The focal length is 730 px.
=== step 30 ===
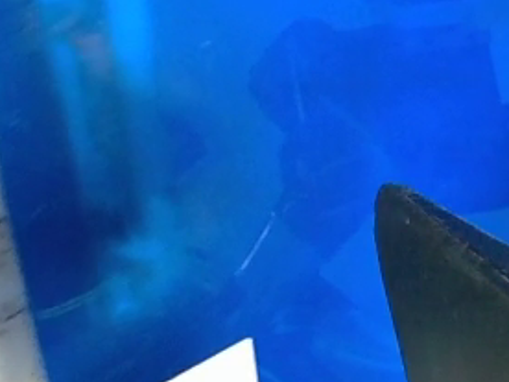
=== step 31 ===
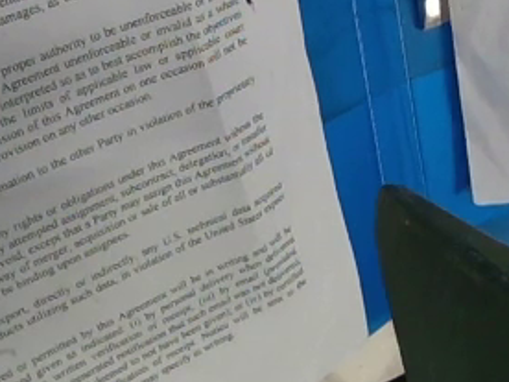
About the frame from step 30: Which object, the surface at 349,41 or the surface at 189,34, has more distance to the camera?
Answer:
That would be the surface at 349,41.
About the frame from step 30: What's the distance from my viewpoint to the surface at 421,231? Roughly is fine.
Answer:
125mm or so.
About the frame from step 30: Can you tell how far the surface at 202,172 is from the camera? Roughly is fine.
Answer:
The camera is 184mm from the surface at 202,172.
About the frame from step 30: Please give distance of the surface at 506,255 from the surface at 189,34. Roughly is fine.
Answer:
Straight line: 94mm.
